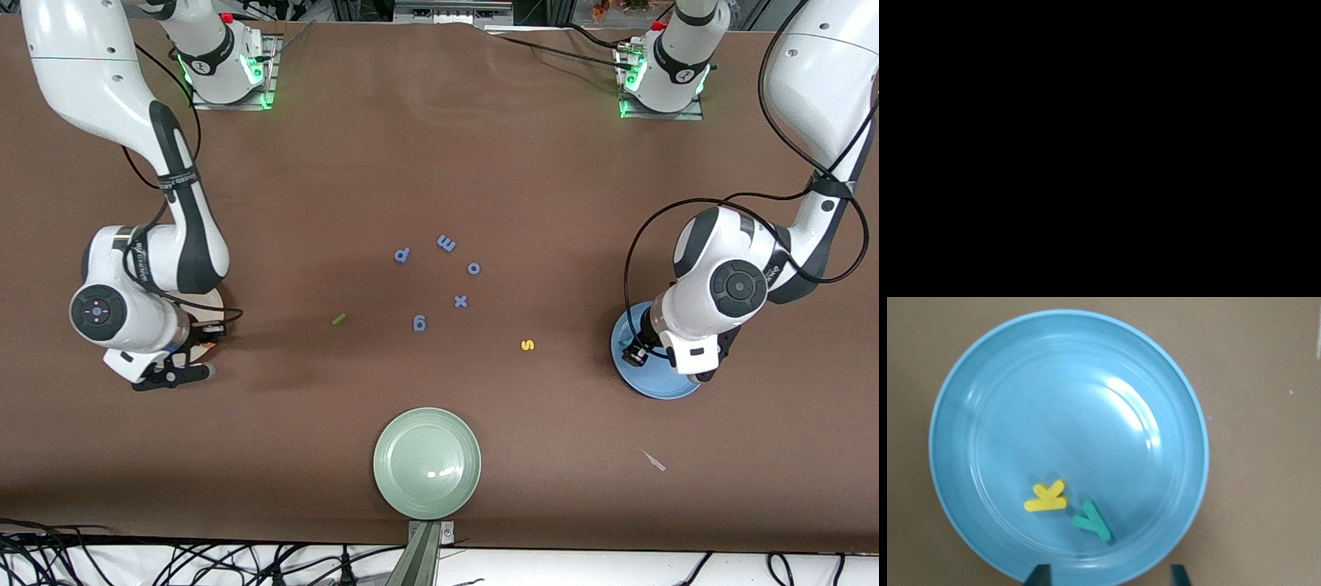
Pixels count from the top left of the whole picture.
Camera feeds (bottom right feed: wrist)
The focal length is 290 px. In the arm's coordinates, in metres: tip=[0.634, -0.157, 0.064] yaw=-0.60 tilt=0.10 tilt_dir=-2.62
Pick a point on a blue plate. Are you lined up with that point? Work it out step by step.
Blue plate: at (999, 397)
Where the gripper would land: (1118, 534)
Offset right in the picture ≈ -0.085 m
Offset up in the picture ≈ 0.105 m
Picture right, in the arm's axes = (cos(yaw), sin(yaw)) = (cos(-0.60), sin(-0.60)) = (0.825, -0.565)
Picture up, in the arm's axes = (-sin(yaw), cos(yaw)) = (0.565, 0.825)
Move = offset right × picture right + offset up × picture up = -0.085 × (0.825, -0.565) + 0.105 × (0.565, 0.825) = (-0.011, 0.135) m
Target = tip + move = (0.634, -0.157) + (-0.011, 0.135) = (0.623, -0.022) m
Length of the move = √((-0.011)² + 0.135²) = 0.135 m
Lined up (within 0.02 m)? 0.135 ≥ 0.02, so no
